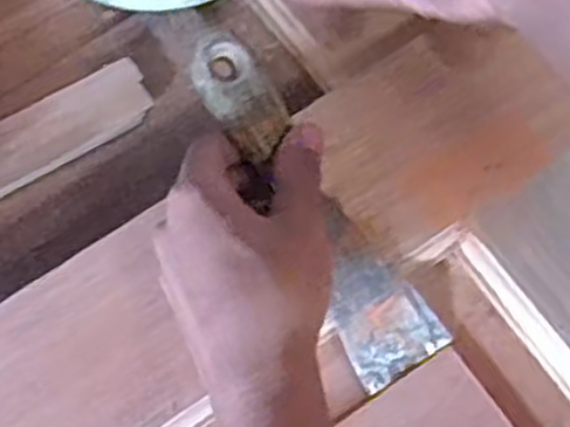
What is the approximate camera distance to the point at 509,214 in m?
0.444

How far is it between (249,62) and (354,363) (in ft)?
0.488

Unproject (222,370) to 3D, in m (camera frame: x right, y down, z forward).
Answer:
(-0.024, 0.060, 0.337)

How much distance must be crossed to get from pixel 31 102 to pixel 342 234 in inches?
7.99

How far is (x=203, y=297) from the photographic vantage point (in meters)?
0.353

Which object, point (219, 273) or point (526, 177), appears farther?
point (526, 177)

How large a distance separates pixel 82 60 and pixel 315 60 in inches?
5.29

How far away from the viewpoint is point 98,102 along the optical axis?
19.31 inches

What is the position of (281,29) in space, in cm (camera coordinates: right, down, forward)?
(-0.2, -10.7, 51.9)

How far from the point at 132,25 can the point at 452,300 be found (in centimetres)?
23.9

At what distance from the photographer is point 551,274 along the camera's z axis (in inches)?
17.16

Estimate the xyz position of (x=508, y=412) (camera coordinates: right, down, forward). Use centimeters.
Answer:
(10.3, 9.2, 41.8)

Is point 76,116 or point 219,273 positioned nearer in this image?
point 219,273

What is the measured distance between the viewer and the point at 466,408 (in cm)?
41.9

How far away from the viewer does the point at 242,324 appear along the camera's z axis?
0.338 m

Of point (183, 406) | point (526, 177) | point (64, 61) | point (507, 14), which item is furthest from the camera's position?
point (64, 61)

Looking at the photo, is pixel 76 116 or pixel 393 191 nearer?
pixel 393 191

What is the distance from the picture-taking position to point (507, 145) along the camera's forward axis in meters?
0.452

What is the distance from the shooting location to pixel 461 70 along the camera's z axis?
1.517 feet

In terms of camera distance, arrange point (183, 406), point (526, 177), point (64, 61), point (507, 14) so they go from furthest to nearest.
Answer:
point (64, 61), point (526, 177), point (183, 406), point (507, 14)

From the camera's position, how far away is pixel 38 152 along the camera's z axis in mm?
480

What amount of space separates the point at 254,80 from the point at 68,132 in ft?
0.428

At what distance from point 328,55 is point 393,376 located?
0.612 ft
